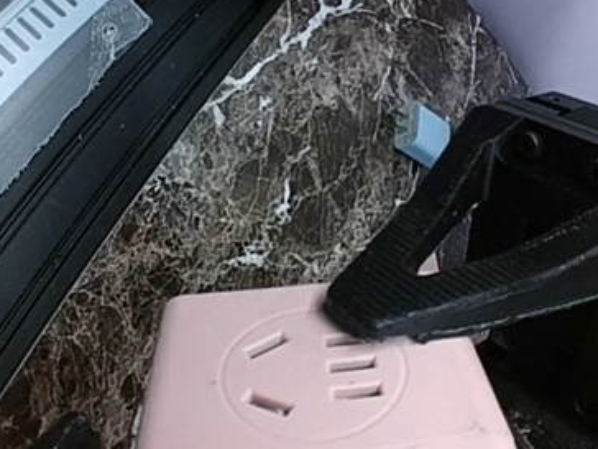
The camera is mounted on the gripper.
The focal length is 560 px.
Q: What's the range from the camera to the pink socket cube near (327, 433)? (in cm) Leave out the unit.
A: 8.1
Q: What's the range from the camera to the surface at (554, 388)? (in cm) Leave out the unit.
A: 15.4
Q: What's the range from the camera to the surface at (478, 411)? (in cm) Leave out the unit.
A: 8.1
